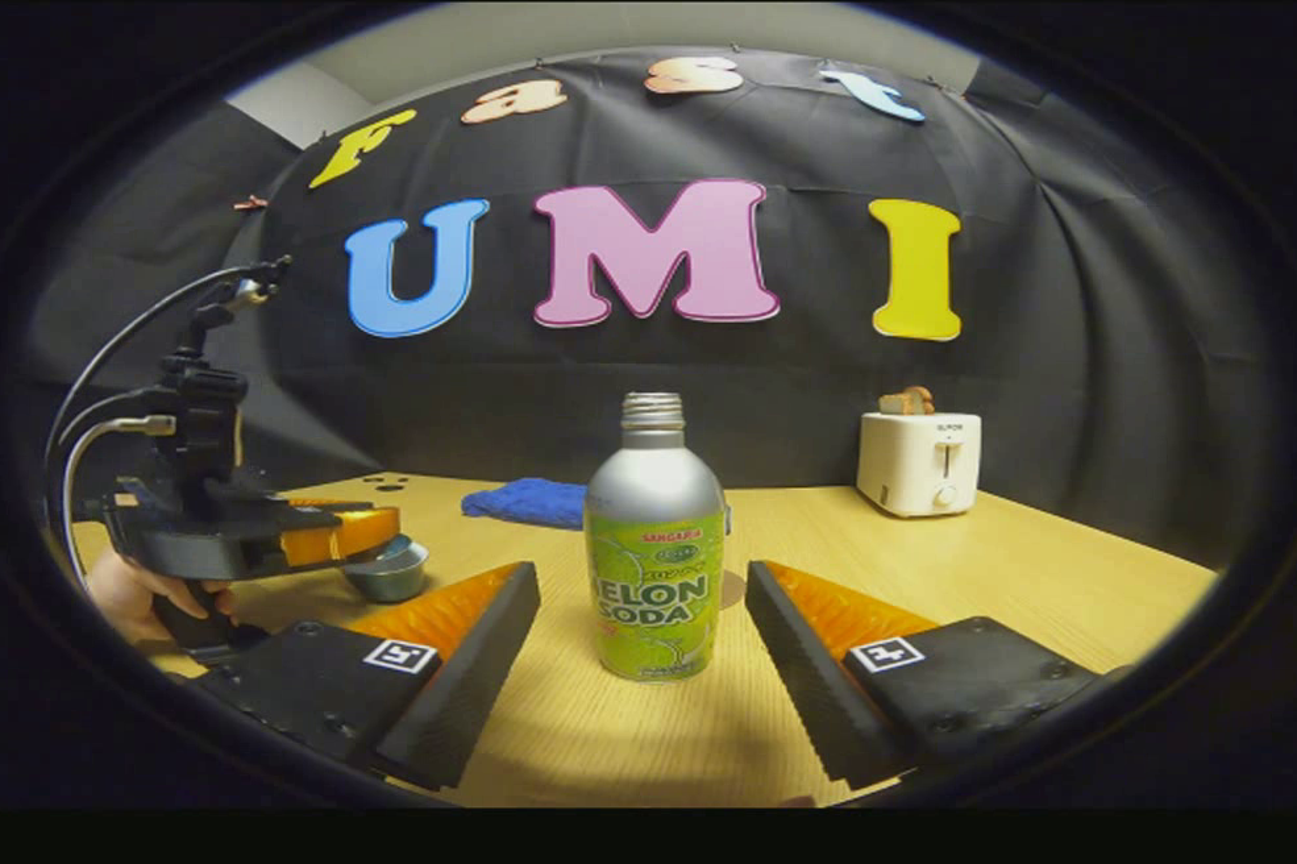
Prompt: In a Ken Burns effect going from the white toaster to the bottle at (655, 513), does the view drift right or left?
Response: Left

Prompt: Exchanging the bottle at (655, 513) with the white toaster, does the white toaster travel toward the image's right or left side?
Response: Left

